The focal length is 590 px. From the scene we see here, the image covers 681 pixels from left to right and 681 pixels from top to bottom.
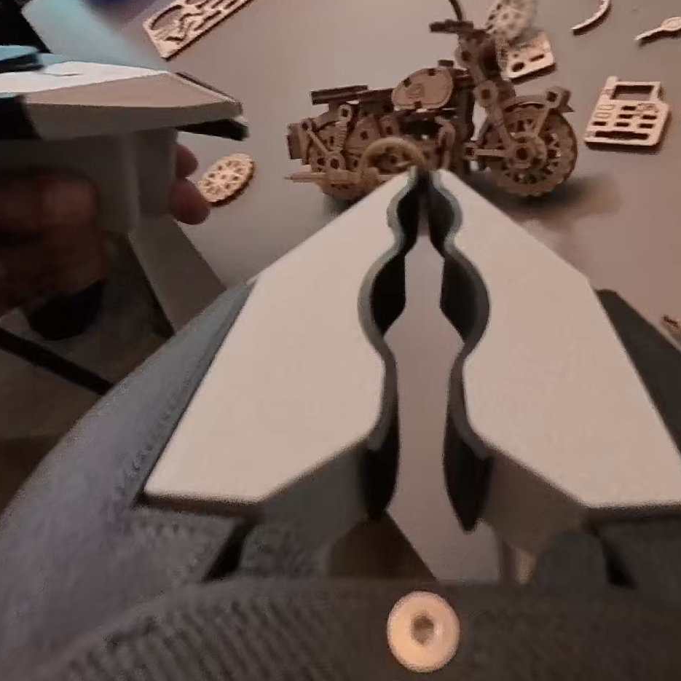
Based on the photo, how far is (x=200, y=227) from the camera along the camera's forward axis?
309mm

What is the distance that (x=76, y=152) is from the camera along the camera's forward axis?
0.711ft

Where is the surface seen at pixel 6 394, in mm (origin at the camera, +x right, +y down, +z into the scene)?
(-842, 112, 1725)

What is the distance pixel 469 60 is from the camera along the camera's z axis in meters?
0.195

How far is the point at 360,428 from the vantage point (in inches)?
2.97

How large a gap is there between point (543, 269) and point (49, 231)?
207mm

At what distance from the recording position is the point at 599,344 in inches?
3.19

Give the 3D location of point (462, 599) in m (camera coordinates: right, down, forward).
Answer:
(0.011, 0.022, 0.057)

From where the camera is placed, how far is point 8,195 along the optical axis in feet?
0.750

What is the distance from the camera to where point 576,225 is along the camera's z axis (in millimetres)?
198

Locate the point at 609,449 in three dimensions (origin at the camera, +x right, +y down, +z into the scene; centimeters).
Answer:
(3.2, 1.3, 6.9)

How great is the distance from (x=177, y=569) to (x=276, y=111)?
30.6 centimetres

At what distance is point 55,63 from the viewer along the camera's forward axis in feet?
0.795

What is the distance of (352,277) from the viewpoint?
97 millimetres
